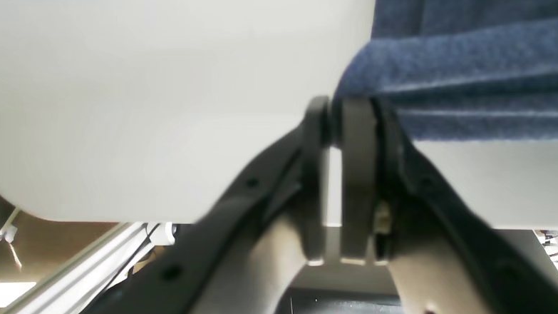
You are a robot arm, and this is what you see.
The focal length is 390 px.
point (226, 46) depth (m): 0.202
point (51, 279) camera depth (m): 0.592
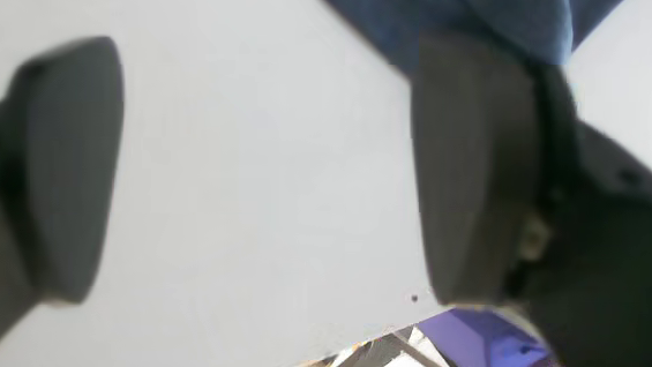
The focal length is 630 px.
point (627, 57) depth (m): 0.246
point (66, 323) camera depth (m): 0.172
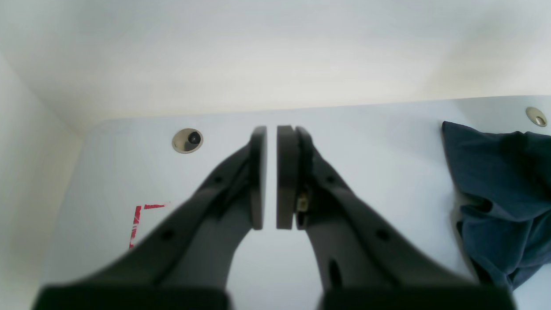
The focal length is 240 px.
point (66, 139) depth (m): 0.637
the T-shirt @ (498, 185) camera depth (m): 0.462
